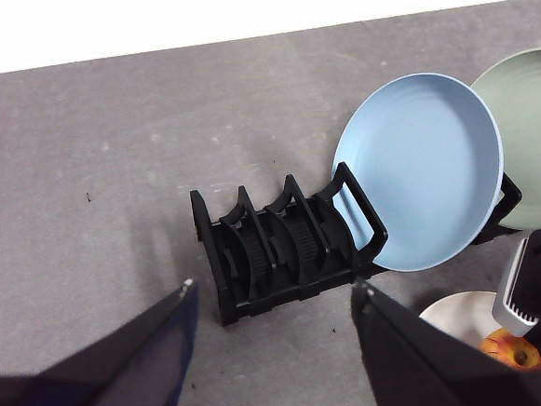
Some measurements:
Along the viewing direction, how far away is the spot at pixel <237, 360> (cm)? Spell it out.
Forty-one centimetres.
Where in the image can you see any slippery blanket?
Slippery blanket not visible.
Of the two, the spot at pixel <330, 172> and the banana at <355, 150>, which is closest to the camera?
Banana not visible.
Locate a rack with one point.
<278, 246>
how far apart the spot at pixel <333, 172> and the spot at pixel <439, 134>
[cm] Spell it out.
Thirteen centimetres.
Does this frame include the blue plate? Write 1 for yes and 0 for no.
1
